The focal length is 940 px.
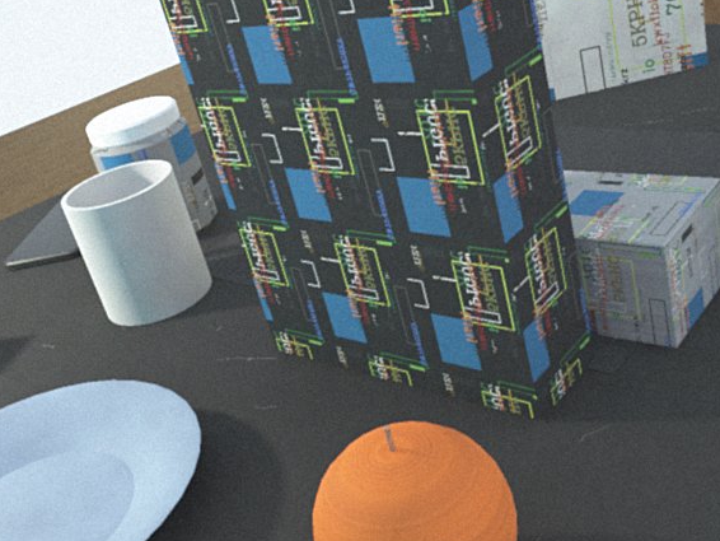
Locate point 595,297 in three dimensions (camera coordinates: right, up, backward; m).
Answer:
(0.122, -0.014, -0.489)

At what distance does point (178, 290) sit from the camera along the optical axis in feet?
2.113

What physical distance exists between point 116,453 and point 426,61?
27.3 centimetres

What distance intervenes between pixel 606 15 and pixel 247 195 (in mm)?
435

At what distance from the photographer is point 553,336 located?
450 millimetres

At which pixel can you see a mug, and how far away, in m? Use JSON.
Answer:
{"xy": [138, 242], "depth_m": 0.619}

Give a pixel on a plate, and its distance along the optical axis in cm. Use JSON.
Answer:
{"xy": [17, 509], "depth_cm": 48.6}

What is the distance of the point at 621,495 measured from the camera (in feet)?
1.303

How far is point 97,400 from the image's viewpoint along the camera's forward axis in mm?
537

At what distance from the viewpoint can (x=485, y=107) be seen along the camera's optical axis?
0.384m

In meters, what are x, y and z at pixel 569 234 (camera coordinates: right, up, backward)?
(0.099, 0.017, -0.449)

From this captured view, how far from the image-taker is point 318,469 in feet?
1.514

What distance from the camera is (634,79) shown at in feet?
2.710

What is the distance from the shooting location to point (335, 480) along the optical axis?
348 millimetres

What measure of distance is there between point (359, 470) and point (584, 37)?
575 mm
